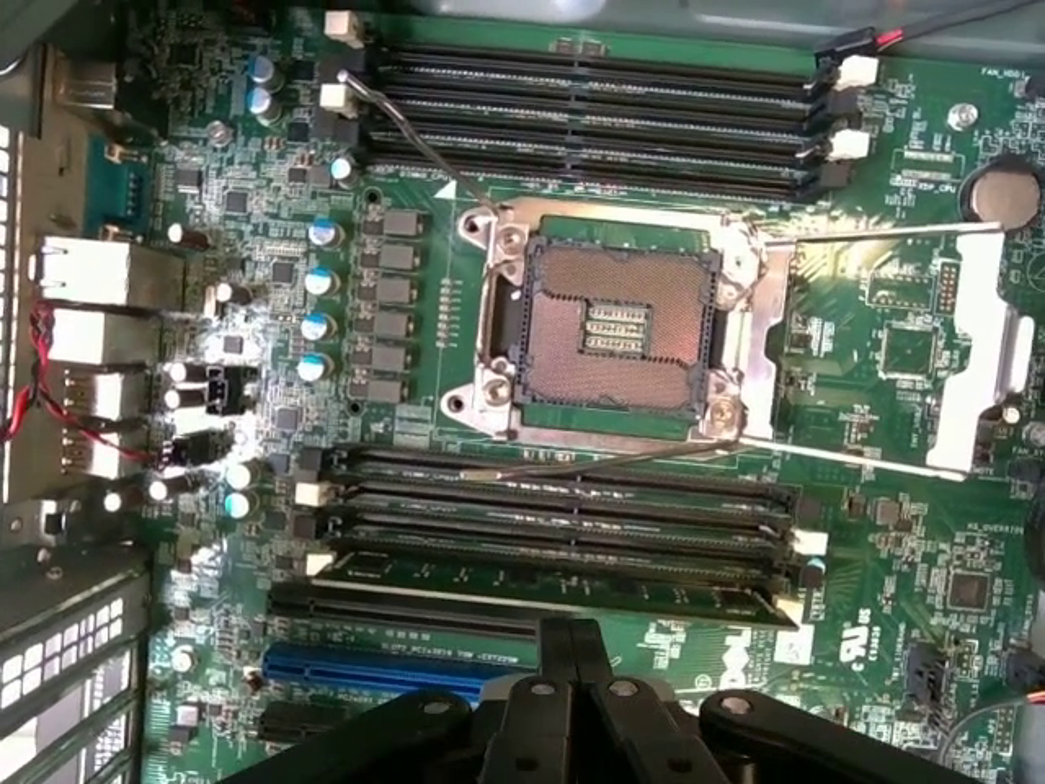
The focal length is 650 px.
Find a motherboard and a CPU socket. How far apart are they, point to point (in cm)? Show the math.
Motherboard: pixel (745, 265), depth ≈ 19.6 cm
CPU socket: pixel (590, 325), depth ≈ 20.1 cm
Gap in the image plane ≈ 5.0 cm
Depth gap = 20.1 - 19.6 = 0.5 cm
Total distance = √(gap in the image plane² + depth gap²) = √(5.0² + 0.5²) = 5.0 cm
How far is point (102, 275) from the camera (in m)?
0.174
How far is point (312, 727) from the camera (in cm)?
20.2
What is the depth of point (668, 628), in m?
0.206
